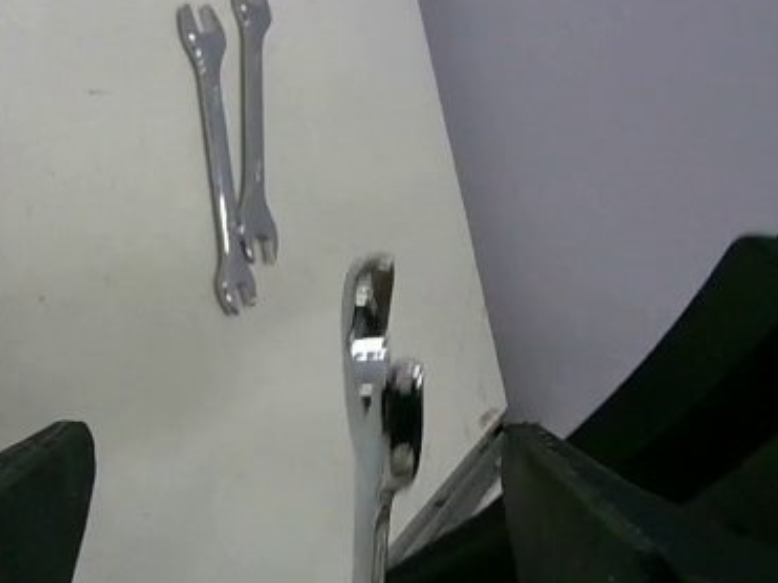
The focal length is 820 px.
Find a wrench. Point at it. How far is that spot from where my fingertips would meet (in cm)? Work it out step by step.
Where the fingertips would meet: at (294, 441), depth: about 14.9 cm
Wrench: at (233, 286), depth: about 38.4 cm
Forward = object depth - fingertip depth = 38.4 - 14.9 = 23.5 cm
Right of the fingertips: about -3.8 cm
Down from the fingertips: about -4.7 cm
Straight-line distance = sqrt(forward^2 + right^2 + down^2) = sqrt(23.5^2 + (-3.8)^2 + (-4.7)^2) = 24.3 cm
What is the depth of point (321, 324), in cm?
45.7
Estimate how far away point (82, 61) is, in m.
0.322
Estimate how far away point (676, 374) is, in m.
0.159
